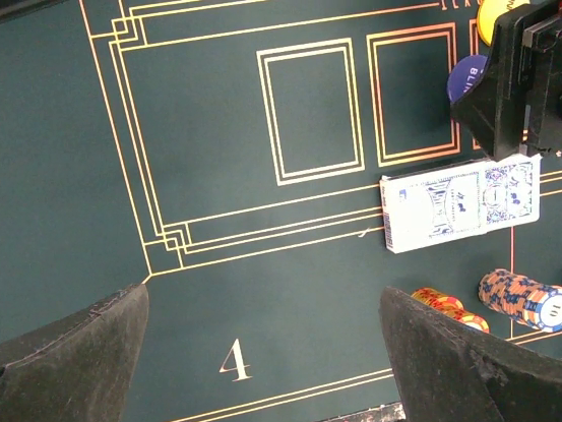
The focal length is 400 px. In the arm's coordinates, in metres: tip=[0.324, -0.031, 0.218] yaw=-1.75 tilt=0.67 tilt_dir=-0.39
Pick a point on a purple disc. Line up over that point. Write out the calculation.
Purple disc: pixel (469, 70)
Where the gripper would land: (226, 216)
Error right in the image ~ 0.204 m
Error up in the image ~ 0.125 m
Image right, in the arm's axes = (cos(yaw), sin(yaw)) = (cos(-1.75), sin(-1.75)) = (-0.178, -0.984)
Image up, in the arm's axes = (-sin(yaw), cos(yaw)) = (0.984, -0.178)
Move = error right * image right + error up * image up = 0.204 * (-0.178, -0.984) + 0.125 * (0.984, -0.178) = (0.087, -0.223) m
Target = tip + move = (0.324, -0.031) + (0.087, -0.223) = (0.411, -0.254) m
Length of the move = sqrt(0.087**2 + (-0.223)**2) = 0.239 m
Lined up already (within 0.02 m)? 0.239 >= 0.02, so no
